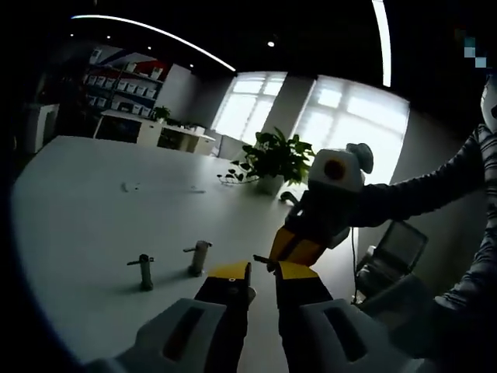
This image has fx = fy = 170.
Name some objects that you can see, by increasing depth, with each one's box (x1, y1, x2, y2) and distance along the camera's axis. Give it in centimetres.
- small metal cylinder: [127, 254, 155, 291]; 14.9 cm
- small metal cylinder: [183, 241, 212, 277]; 22.3 cm
- green potted plant: [217, 127, 315, 195]; 82.5 cm
- white desk: [93, 110, 215, 155]; 217.3 cm
- white window blind: [295, 76, 409, 183]; 232.4 cm
- green potted plant: [152, 106, 170, 124]; 247.8 cm
- white window blind: [213, 71, 287, 145]; 346.8 cm

